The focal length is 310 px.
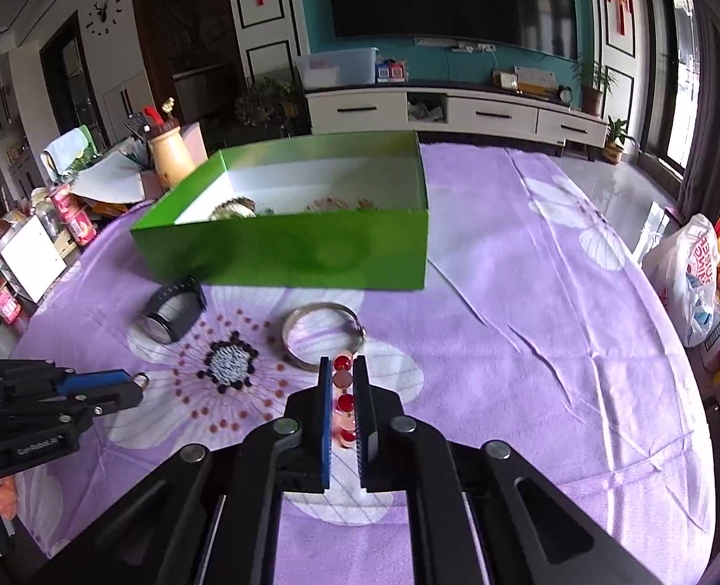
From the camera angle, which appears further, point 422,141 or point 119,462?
point 422,141

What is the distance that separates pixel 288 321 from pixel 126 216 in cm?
46.3

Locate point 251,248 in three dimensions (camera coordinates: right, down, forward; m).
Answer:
(-0.087, -0.035, 0.233)

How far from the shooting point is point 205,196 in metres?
0.357

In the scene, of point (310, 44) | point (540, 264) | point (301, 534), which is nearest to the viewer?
point (301, 534)

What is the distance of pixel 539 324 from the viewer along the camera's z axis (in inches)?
8.32

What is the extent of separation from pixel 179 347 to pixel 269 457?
20.8 centimetres

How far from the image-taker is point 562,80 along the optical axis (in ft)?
4.568

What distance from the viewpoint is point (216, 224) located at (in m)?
0.217

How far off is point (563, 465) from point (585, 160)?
2.371 meters

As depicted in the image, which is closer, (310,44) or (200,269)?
(200,269)

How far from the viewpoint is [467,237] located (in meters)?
0.295

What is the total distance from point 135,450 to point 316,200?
32.5 centimetres

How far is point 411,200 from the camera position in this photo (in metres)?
0.348

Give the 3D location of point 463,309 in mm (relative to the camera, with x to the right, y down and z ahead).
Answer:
(81, 14, 230)

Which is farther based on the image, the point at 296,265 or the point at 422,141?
the point at 422,141

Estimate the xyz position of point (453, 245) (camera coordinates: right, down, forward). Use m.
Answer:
(0.092, -0.046, 0.287)

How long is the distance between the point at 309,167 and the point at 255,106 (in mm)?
1766

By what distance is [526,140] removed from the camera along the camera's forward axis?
1.590 meters

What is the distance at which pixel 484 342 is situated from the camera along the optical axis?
20.7cm

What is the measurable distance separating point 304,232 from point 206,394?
0.139 meters

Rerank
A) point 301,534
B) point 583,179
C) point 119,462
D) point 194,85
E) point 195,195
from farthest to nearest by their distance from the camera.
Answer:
point 194,85, point 583,179, point 195,195, point 119,462, point 301,534

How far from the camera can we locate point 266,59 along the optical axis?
1.596 meters
